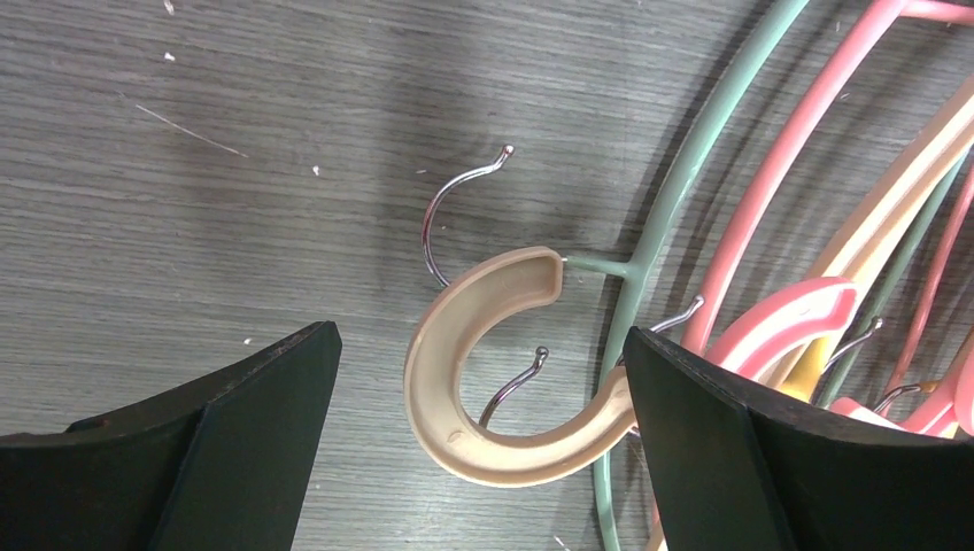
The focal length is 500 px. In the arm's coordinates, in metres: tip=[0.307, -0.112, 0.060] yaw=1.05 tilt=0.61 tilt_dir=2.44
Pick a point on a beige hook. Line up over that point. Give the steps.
Beige hook: pixel (442, 367)
Going straight down, the gripper lands at: (464, 291)
Gap right in the image ≈ -0.010 m
Gap up in the image ≈ -0.005 m
Image right, in the arm's axes = (cos(yaw), sin(yaw)) = (cos(1.05), sin(1.05)) = (0.498, 0.867)
Image up, in the arm's axes = (-sin(yaw), cos(yaw)) = (-0.867, 0.498)
Move = gap right * image right + gap up * image up = -0.010 * (0.498, 0.867) + (-0.005) * (-0.867, 0.498) = (-0.001, -0.011) m
New position = tip + move = (0.307, -0.112) + (-0.001, -0.011) = (0.306, -0.123) m
Length of the move = sqrt((-0.001)^2 + (-0.011)^2) = 0.011 m
Lined up before moving (within 0.02 m)? 0.011 < 0.02, so yes
